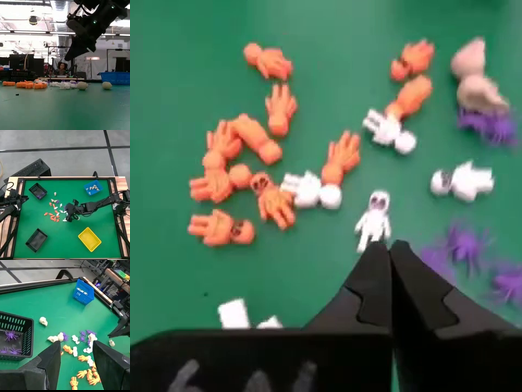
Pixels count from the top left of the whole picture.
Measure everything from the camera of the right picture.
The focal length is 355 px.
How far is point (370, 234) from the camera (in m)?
0.192
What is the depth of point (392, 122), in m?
0.218
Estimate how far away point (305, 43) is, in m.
0.262
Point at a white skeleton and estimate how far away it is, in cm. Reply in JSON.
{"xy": [374, 219], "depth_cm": 19.2}
